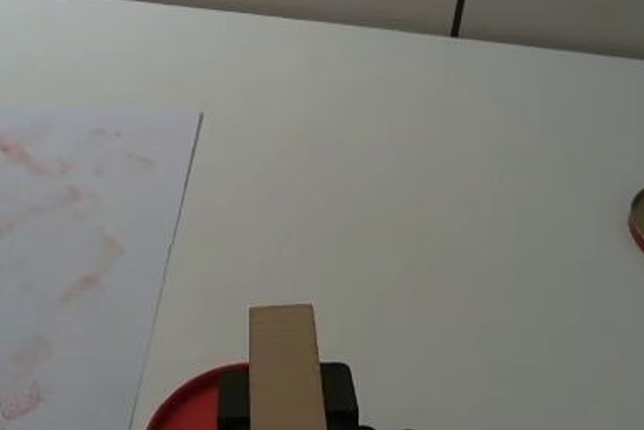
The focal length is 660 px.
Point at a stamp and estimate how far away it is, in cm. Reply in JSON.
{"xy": [286, 392], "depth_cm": 15.1}
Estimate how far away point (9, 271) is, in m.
0.24
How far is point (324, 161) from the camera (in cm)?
30.1
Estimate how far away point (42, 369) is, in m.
0.21
